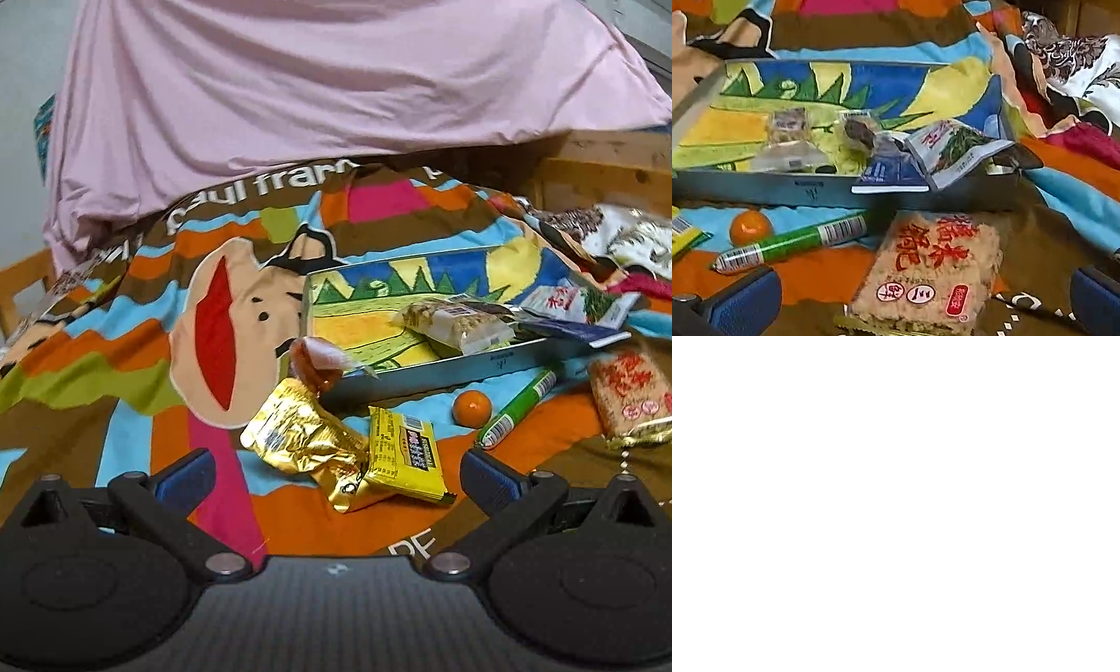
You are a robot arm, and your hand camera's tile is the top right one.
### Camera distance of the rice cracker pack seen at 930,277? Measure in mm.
255 mm.

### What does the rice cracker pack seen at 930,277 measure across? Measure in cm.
7.6 cm.

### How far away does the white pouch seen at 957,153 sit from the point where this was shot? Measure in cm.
32.8 cm.

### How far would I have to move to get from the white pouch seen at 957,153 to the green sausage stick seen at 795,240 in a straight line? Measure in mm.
133 mm.

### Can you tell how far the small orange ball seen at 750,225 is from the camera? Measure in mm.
314 mm.

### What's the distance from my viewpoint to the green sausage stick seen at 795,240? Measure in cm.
30.4 cm.

